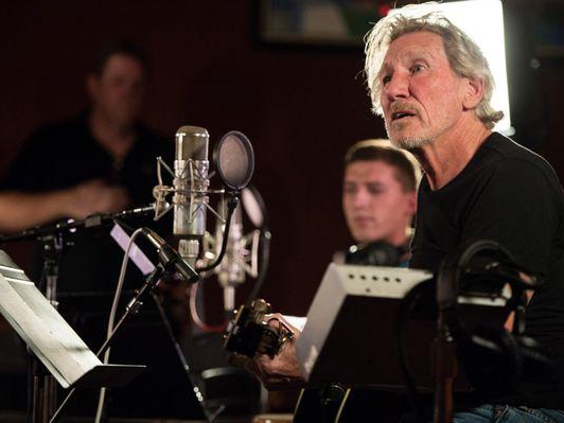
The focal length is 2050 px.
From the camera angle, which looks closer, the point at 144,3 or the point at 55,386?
the point at 55,386

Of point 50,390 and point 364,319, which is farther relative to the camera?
point 50,390

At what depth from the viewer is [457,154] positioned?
495cm

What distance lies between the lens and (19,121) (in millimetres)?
10889

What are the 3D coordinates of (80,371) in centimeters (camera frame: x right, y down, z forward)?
(-42, 33, 426)

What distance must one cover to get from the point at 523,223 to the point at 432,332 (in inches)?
15.8

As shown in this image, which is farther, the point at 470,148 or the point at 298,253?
the point at 298,253

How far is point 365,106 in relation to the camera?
456 inches

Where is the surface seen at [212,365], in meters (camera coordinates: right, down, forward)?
(-0.26, 0.58, 7.79)

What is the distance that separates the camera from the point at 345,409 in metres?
5.28

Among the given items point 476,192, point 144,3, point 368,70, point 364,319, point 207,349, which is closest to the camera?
point 364,319

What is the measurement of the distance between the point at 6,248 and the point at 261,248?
4.48 ft

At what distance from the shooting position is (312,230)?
37.6 ft

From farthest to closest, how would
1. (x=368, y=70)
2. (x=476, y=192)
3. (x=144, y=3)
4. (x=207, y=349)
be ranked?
(x=144, y=3), (x=207, y=349), (x=368, y=70), (x=476, y=192)

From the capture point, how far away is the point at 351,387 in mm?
5132

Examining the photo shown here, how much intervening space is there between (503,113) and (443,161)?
0.90ft

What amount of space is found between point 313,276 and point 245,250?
2.34 metres

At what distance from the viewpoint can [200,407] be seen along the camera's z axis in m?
5.74

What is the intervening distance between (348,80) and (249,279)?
129 centimetres

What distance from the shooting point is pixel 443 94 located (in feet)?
16.4

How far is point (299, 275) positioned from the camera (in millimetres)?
11359

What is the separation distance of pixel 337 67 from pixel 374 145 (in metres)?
2.66

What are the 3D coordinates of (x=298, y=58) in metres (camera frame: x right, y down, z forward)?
(0.09, -0.85, 11.42)
